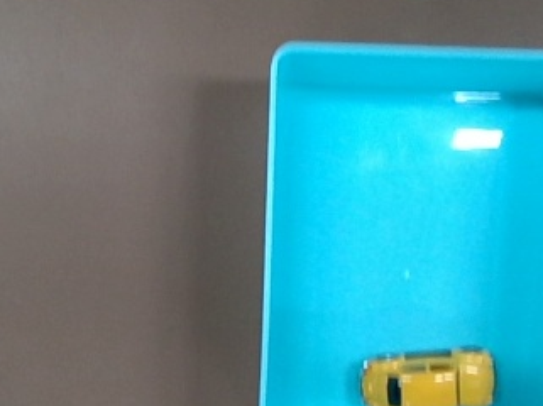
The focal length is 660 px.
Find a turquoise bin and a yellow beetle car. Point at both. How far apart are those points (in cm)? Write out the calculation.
Turquoise bin: pixel (447, 210), depth ≈ 52.9 cm
Yellow beetle car: pixel (437, 381), depth ≈ 51.1 cm
Gap in the image plane ≈ 13.5 cm
Depth gap = 52.9 - 51.1 = 1.8 cm
Straight-line distance = √(gap in the image plane² + depth gap²) = √(13.5² + 1.8²) = 13.6 cm
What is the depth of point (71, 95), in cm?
52.4
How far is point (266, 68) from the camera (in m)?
0.521
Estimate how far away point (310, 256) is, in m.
0.533
